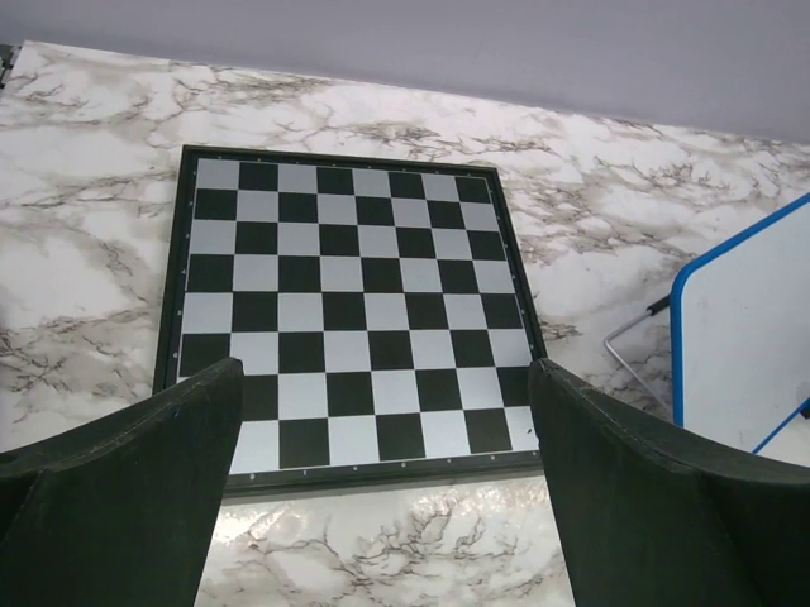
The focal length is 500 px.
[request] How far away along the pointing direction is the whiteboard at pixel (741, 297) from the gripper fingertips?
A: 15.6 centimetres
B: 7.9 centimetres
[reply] A
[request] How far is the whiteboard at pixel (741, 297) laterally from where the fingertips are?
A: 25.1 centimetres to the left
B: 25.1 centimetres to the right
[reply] B
